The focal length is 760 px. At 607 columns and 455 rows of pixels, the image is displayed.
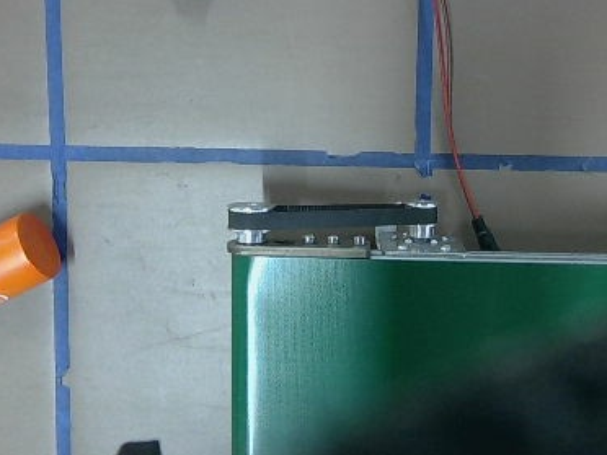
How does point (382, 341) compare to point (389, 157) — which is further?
point (389, 157)

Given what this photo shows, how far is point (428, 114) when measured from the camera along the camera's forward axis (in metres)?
0.479

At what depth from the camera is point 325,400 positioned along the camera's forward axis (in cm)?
44.0

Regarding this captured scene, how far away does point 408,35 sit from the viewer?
47.1cm

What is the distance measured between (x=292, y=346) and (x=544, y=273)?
14.7cm

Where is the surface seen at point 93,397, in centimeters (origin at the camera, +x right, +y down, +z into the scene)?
(-14.3, 11.6, 53.0)

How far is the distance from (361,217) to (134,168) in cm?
16.0

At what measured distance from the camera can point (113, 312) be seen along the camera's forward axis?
20.41 inches

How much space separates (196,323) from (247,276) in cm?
9.9

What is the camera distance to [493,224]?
488 mm

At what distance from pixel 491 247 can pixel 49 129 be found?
0.977 feet

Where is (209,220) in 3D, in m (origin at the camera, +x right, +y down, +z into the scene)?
(-0.062, -0.005, 0.502)

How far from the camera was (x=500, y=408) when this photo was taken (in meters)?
0.173

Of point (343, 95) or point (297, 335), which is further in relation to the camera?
point (343, 95)

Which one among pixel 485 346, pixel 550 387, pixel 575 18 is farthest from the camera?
pixel 575 18

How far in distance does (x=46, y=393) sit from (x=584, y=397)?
43.4cm

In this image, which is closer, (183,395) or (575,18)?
(575,18)

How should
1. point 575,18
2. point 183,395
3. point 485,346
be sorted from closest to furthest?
point 485,346
point 575,18
point 183,395

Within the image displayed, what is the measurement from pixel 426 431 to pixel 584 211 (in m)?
0.357

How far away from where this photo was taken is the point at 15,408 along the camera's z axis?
53.6cm

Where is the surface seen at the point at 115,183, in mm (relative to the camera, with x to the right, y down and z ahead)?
(-124, -29, 502)

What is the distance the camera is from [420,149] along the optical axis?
1.585 ft

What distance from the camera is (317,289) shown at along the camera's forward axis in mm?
430
